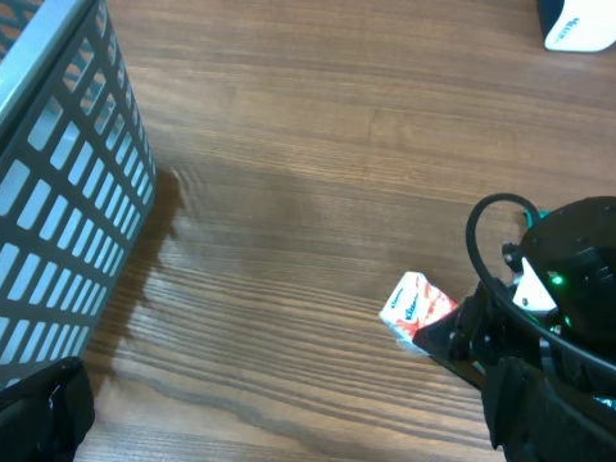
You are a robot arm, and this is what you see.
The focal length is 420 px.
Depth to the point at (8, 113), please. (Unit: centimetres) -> 14.9 centimetres
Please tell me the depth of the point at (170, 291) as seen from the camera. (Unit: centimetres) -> 41.4 centimetres
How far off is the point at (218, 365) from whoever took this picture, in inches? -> 15.7 inches
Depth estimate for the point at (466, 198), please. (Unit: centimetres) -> 46.8 centimetres
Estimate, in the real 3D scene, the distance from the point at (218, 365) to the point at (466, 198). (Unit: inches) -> 12.5 inches
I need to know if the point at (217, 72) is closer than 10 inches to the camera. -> no
